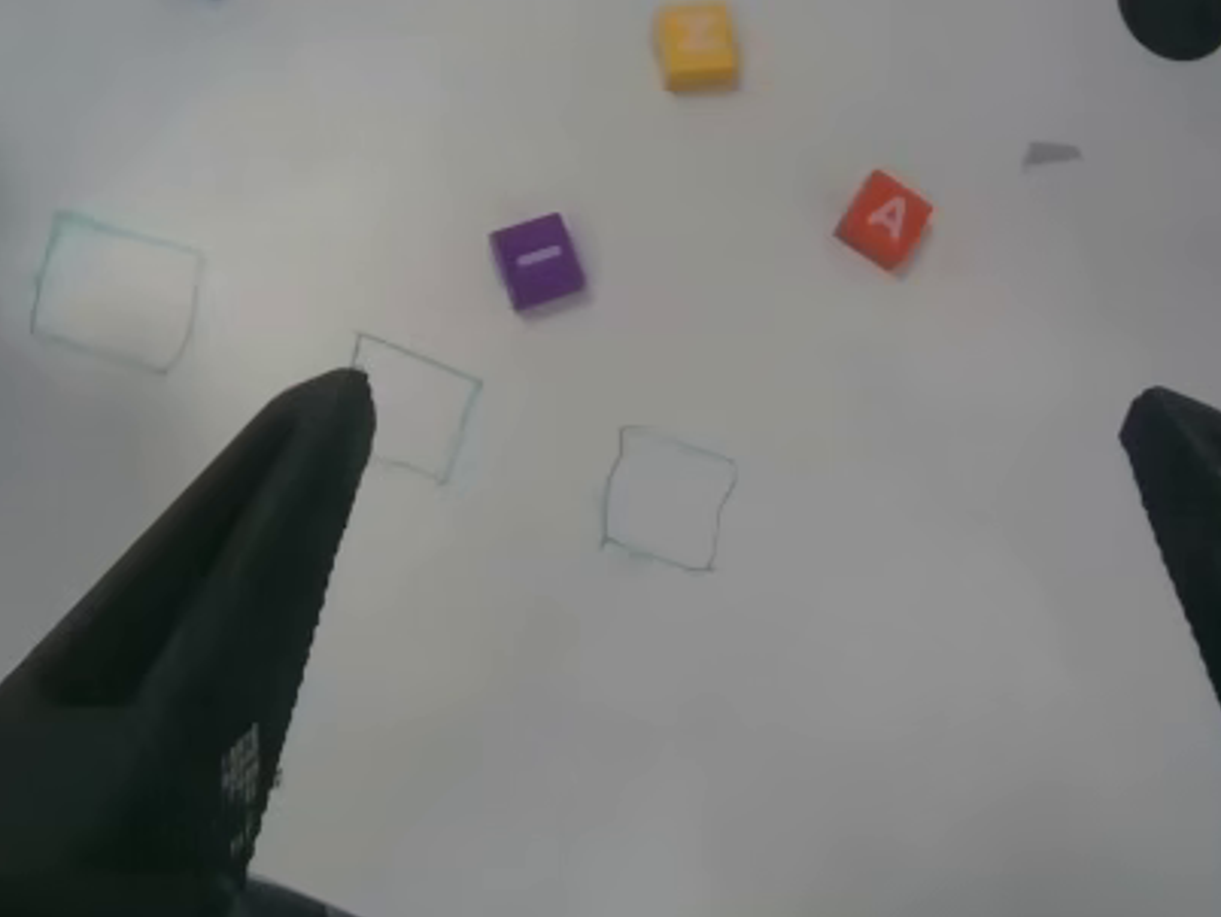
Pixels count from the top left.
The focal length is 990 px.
For my lab report, what is the width of the purple block at (x=539, y=262)? A rough figure will do. 3 cm
Estimate depth: the purple block at (x=539, y=262). A rough figure will do. 39 cm
